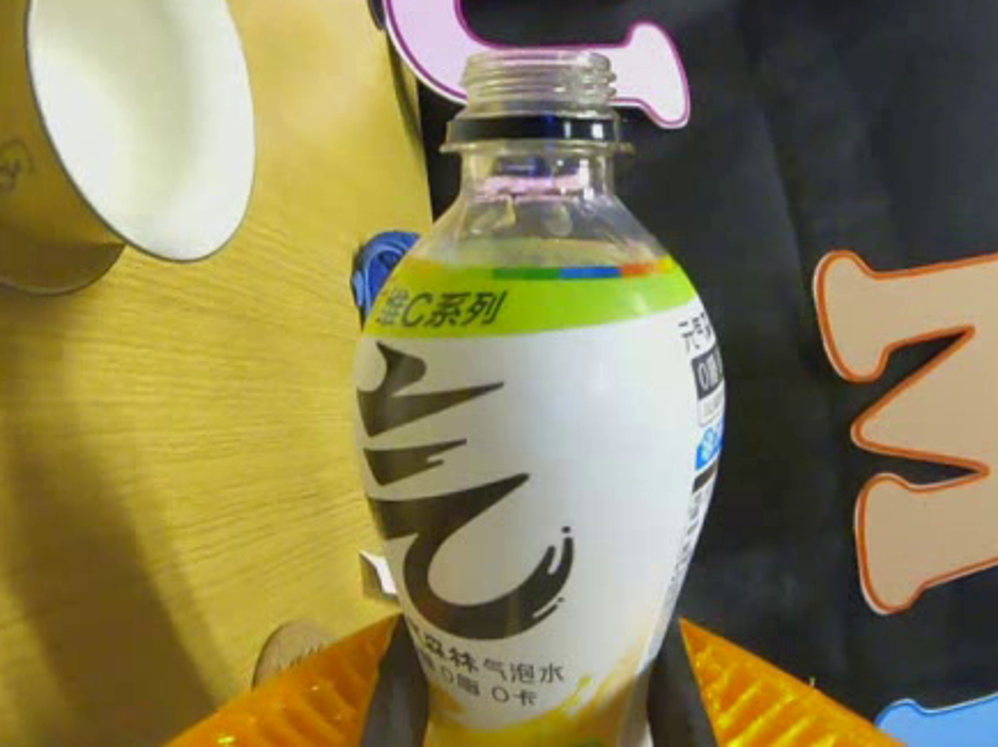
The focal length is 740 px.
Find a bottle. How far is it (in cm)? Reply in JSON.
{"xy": [534, 348], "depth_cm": 9.8}
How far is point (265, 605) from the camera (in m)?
0.288
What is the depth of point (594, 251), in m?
0.109
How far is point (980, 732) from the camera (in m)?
0.606
